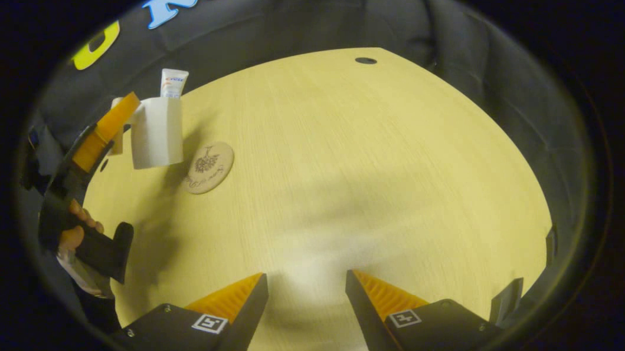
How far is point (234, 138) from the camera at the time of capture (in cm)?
27.6

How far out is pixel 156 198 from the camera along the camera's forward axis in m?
0.23

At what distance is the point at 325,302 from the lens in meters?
0.13

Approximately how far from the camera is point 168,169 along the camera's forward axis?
0.27m

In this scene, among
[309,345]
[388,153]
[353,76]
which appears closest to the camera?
[309,345]

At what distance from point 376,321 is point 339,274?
0.08 meters

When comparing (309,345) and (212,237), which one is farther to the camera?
(212,237)

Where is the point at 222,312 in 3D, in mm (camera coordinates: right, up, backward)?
(-47, -81, -70)

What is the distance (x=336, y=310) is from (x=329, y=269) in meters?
0.04

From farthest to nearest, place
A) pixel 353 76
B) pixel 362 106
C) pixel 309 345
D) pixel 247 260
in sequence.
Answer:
pixel 353 76 → pixel 362 106 → pixel 247 260 → pixel 309 345

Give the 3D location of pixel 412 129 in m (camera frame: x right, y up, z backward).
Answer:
(0.136, 0.076, -0.237)

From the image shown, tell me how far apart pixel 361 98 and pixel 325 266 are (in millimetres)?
279

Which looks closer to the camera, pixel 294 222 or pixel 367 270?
pixel 367 270

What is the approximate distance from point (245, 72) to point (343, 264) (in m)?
0.55

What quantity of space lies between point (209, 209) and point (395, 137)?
9.91 inches

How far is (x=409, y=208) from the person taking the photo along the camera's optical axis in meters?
0.17

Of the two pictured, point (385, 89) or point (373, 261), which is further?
point (385, 89)

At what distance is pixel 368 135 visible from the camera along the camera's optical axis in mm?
238

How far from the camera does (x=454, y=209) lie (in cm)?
16.6

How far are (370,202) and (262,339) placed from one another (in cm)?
18.9

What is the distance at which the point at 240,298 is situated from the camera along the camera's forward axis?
89mm

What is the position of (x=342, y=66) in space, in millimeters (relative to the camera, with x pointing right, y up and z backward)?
(71, 285, -374)

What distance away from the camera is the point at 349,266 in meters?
0.15
